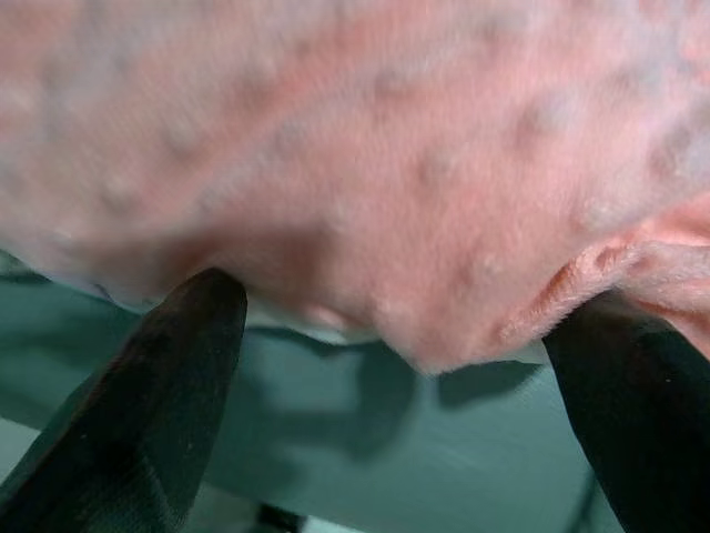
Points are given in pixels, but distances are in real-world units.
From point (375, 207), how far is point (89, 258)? 66mm.
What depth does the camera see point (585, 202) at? 76mm.
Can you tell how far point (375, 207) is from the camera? 78mm.
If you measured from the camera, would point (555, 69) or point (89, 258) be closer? Point (555, 69).
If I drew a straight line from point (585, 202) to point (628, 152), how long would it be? 12mm.
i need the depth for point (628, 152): 77mm.
